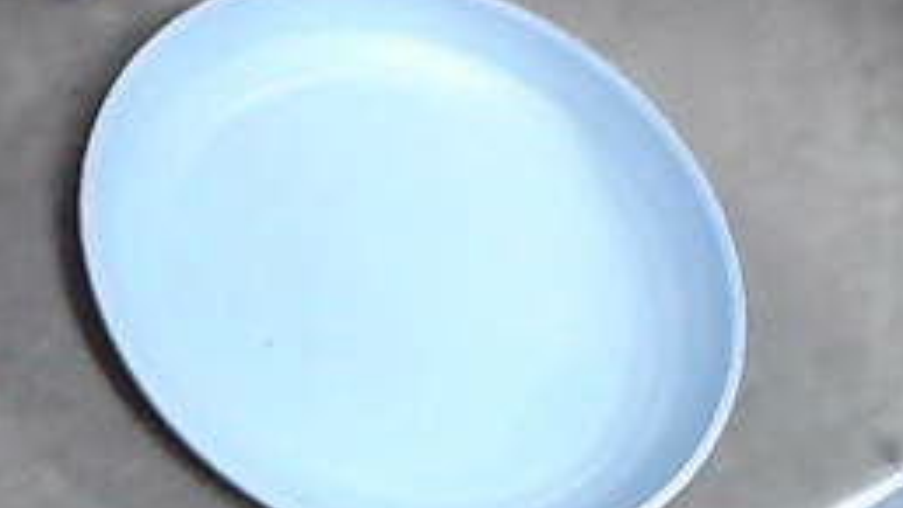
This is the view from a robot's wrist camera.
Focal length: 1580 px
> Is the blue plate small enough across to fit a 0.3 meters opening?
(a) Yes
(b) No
a
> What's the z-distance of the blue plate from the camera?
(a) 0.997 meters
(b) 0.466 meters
b
